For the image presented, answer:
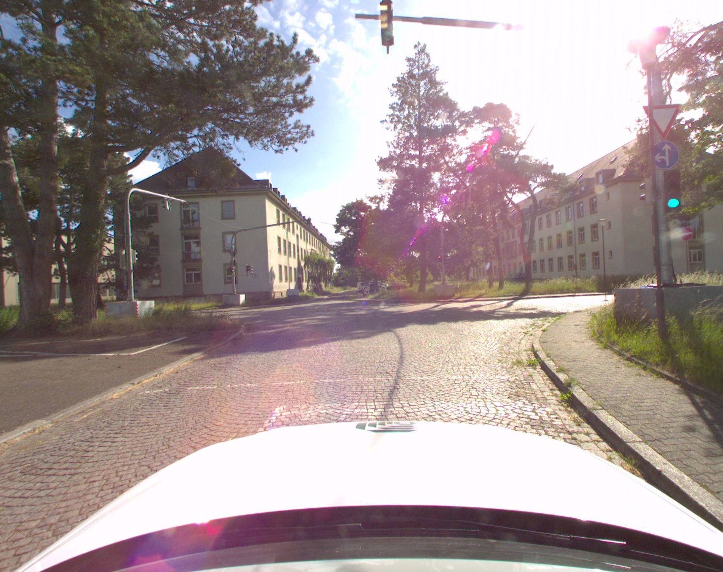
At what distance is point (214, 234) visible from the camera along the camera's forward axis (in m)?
41.3

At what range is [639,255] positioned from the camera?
40.0m

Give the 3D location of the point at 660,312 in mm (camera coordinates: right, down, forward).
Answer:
(5104, 446, 6047)

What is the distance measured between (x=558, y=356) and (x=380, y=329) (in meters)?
6.00

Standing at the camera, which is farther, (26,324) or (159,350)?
(26,324)

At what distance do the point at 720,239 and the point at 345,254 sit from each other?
43.9 meters

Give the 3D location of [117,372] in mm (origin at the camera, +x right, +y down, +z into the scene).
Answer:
(-4658, 1636, 7342)

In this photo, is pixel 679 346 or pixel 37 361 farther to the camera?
pixel 37 361

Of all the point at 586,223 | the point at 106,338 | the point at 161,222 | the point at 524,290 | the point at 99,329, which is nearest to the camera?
the point at 106,338

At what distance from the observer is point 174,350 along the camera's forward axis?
9.70 metres

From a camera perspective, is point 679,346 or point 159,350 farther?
point 159,350

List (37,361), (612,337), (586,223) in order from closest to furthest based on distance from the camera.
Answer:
1. (612,337)
2. (37,361)
3. (586,223)

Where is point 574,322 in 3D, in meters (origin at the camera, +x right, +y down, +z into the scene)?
(6.60, 1.11, 11.09)

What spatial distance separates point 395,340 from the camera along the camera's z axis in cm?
950

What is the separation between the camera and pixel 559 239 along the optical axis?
179 ft

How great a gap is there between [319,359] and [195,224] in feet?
142

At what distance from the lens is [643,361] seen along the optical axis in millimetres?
5487

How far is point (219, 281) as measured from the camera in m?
41.3

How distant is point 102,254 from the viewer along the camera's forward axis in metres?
15.1

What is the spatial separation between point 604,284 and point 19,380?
32656 millimetres

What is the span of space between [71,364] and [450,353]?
8065 mm

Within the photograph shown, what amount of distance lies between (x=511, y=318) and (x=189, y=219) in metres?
40.5

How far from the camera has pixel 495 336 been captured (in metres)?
9.64
